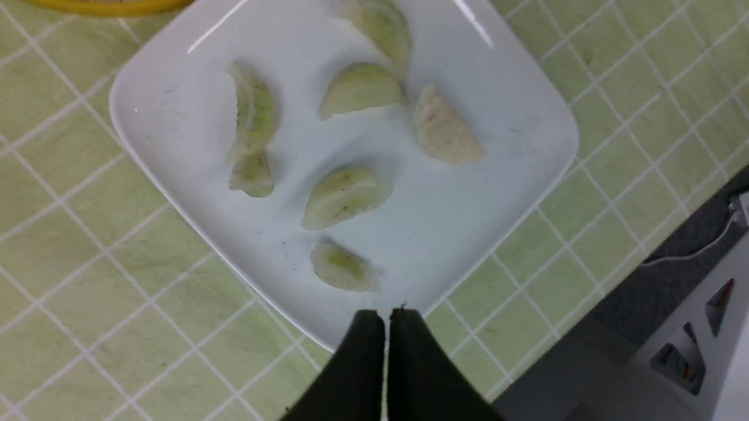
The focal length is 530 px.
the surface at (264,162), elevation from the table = 0.6 inches.
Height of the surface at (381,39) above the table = 0.6 inches.
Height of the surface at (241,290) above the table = 0.0 inches.
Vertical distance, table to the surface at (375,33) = 0.6 inches.
